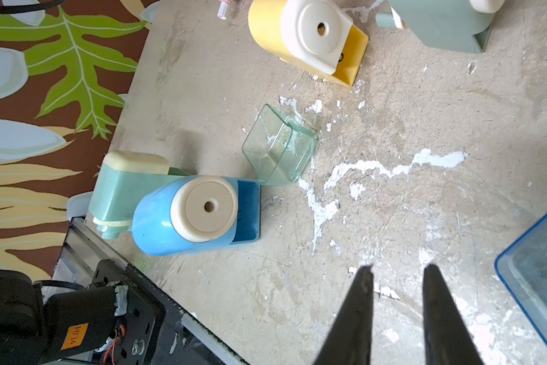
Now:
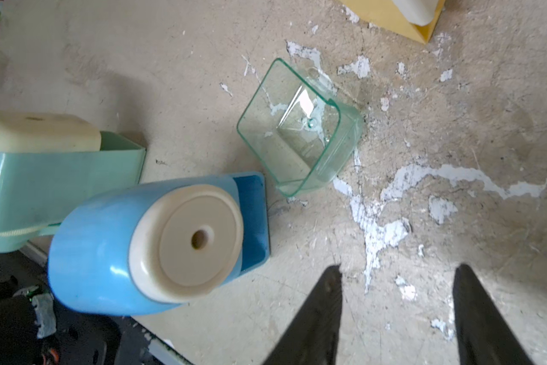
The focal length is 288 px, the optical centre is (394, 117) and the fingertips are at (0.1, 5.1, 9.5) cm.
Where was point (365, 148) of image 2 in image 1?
[317, 156]
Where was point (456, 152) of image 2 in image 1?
[365, 151]
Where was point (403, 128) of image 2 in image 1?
[337, 141]
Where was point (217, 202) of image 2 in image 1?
[221, 186]
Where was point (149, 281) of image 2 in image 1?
[182, 226]
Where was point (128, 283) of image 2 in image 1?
[171, 229]
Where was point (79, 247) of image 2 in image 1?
[147, 213]
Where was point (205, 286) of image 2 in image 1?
[212, 233]
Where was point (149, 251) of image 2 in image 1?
[181, 210]
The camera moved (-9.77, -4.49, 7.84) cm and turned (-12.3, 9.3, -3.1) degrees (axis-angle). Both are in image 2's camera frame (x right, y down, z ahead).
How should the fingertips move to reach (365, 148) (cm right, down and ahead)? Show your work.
In image 1: (317, 156)
Lens distortion: small
Corrected for the turn = (317, 156) rotated by (12.3, -9.3, 3.1) degrees = (264, 88)
Parallax in x = 264 - 365 = -101 px
Pixels from centre = 264 - 394 = -130 px
Depth = (focal length * move right - pixels from centre * move ahead) / parallax = (288 * (-9.77) - (-130) * 7.84) / (-101) = (-2813.76 - (-1019.2)) / (-101) = -1794.56 / (-101) = 17.8 cm
Right of the camera = (x - centre x) * depth / focal length = (365 - 394) * 17.8 / 288 = -1.8 cm
Down from the camera = (y - centre y) * depth / focal length = (148 - 117) * 17.8 / 288 = 1.9 cm
From the fingertips = (right, down, depth) - fingertips = (-1.8, 1.9, 17.8) - (0.1, 5.1, 9.5) = (-1.9, -3.2, 8.3) cm
Between the fingers? no
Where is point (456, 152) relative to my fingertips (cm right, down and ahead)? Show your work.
In image 1: (365, 151)
Lens distortion: small
Corrected for the turn = (365, 151) rotated by (12.3, -9.3, 3.1) degrees = (316, 86)
Parallax in x = 316 - 456 = -140 px
Pixels from centre = 316 - 394 = -78 px
Depth = (focal length * move right - pixels from centre * move ahead) / parallax = (288 * (-9.77) - (-78) * 7.84) / (-140) = (-2813.76 - (-611.52)) / (-140) = -2202.24 / (-140) = 15.7 cm
Right of the camera = (x - centre x) * depth / focal length = (456 - 394) * 15.7 / 288 = 3.4 cm
Down from the camera = (y - centre y) * depth / focal length = (152 - 117) * 15.7 / 288 = 1.9 cm
From the fingertips = (right, down, depth) - fingertips = (3.4, 1.9, 15.7) - (0.1, 5.1, 9.5) = (3.3, -3.2, 6.2) cm
Between the fingers? no
